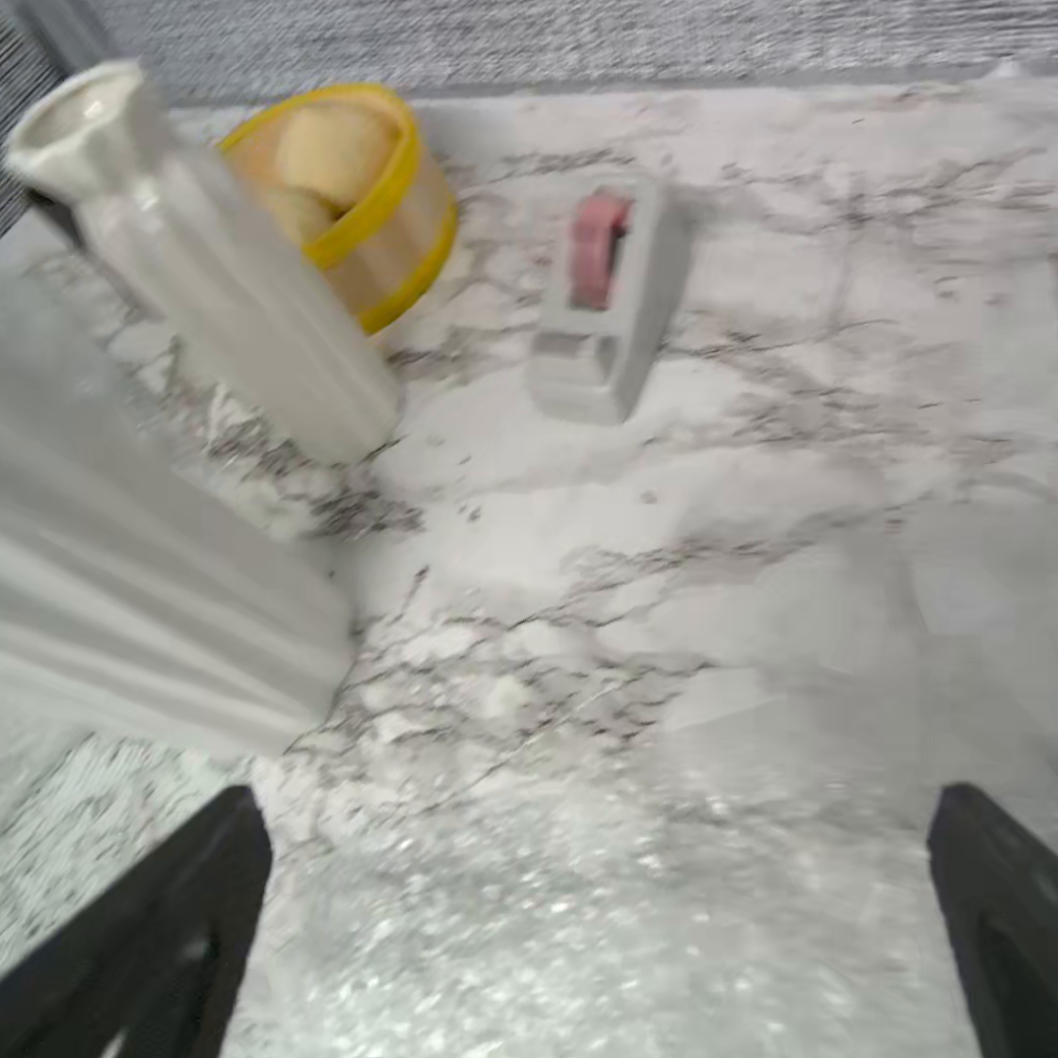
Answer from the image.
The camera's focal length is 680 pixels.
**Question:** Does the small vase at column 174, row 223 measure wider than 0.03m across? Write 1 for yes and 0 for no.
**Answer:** 1

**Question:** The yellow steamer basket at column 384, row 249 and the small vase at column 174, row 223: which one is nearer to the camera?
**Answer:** small vase

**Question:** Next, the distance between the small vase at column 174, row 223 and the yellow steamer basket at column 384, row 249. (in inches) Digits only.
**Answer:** 5.9

